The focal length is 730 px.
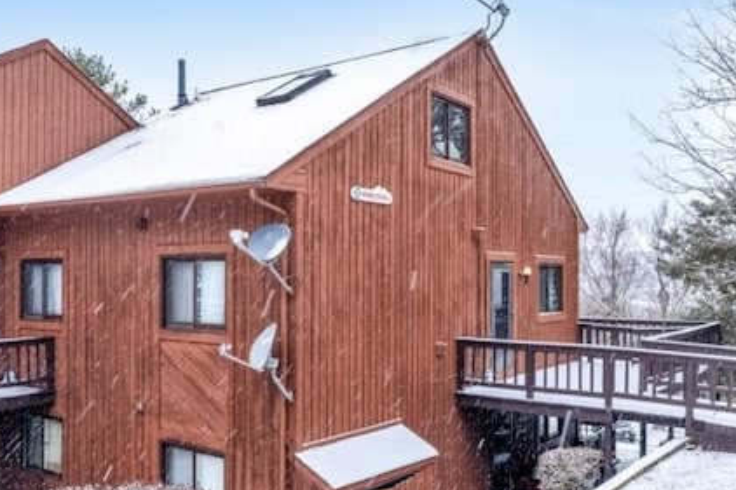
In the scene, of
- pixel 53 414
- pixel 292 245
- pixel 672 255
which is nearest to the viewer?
pixel 292 245

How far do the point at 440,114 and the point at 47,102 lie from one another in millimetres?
6715

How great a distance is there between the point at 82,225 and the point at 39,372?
2259mm

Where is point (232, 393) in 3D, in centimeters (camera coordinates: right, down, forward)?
(-159, 175, 851)

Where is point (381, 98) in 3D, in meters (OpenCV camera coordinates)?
(0.16, -1.86, 9.43)

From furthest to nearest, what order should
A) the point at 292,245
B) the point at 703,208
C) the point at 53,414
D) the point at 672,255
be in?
the point at 672,255 → the point at 703,208 → the point at 53,414 → the point at 292,245

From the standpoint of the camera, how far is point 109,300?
9.83m

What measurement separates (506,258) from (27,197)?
754 centimetres

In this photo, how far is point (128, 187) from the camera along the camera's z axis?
29.6 feet

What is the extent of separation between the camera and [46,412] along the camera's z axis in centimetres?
1053

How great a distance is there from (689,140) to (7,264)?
11.1 m

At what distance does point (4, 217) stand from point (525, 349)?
8034 mm

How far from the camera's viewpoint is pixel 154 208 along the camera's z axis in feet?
30.8

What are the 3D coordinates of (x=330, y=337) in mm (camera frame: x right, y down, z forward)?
(-446, 1090, 8599)

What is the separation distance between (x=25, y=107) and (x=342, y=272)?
266 inches

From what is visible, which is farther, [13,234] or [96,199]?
[13,234]

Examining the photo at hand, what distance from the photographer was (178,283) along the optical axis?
922 cm

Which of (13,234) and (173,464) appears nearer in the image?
(173,464)

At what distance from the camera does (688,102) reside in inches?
478

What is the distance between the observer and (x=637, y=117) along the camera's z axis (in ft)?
41.6

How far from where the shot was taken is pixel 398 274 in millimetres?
9802

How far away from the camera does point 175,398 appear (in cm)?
907

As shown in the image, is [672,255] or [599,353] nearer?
[599,353]
